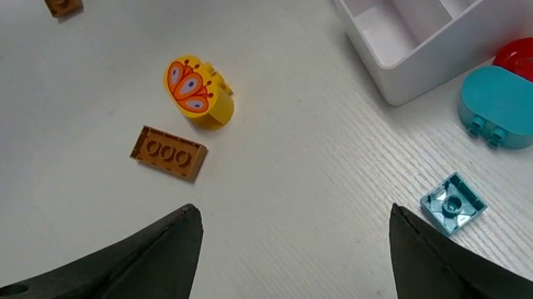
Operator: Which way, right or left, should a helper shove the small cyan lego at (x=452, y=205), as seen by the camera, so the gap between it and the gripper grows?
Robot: Right.
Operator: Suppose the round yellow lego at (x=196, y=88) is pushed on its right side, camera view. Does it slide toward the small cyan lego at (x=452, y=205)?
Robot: No.
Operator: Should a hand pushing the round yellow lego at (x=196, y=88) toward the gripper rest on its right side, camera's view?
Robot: No.
